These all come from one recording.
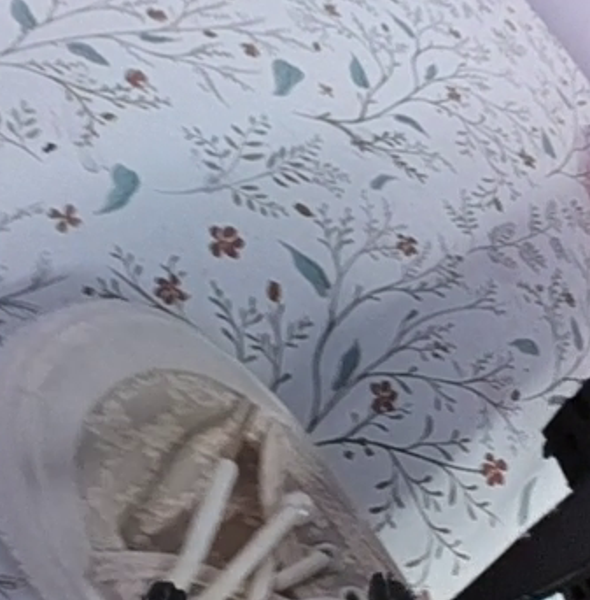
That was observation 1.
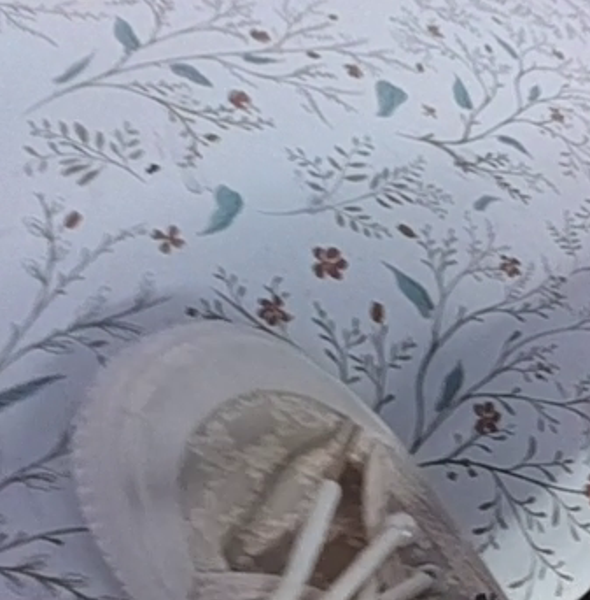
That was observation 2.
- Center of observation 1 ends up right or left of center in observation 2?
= right
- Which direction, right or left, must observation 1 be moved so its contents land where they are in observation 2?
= right
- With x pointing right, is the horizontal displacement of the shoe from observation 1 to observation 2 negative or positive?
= positive
